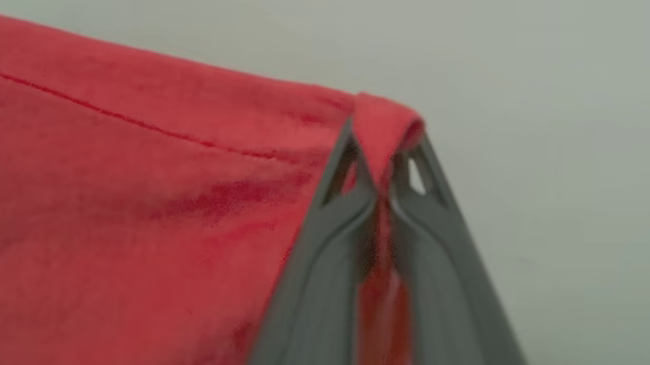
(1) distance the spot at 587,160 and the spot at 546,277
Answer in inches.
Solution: 6in
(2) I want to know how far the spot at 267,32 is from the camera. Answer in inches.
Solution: 21in
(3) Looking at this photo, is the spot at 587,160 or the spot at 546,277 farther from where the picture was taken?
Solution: the spot at 546,277
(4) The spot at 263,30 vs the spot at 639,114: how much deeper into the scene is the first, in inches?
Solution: 3in
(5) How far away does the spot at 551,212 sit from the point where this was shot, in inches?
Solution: 21in
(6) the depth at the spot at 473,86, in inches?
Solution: 19in
